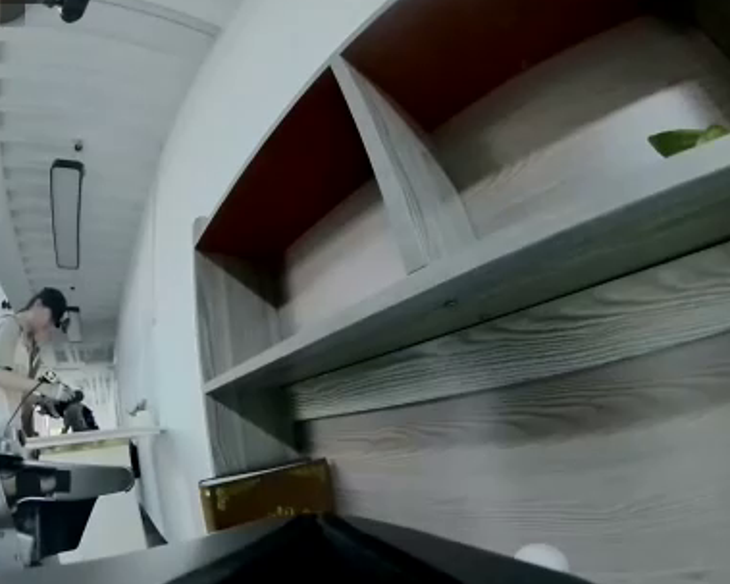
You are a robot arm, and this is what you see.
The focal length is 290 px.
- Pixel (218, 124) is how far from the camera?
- Roughly 86 cm
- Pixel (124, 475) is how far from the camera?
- Roughly 17 cm
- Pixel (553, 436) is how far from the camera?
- Roughly 19 cm
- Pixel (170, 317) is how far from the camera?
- Roughly 97 cm
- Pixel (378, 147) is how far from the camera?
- Roughly 18 cm
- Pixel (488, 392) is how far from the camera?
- Roughly 23 cm
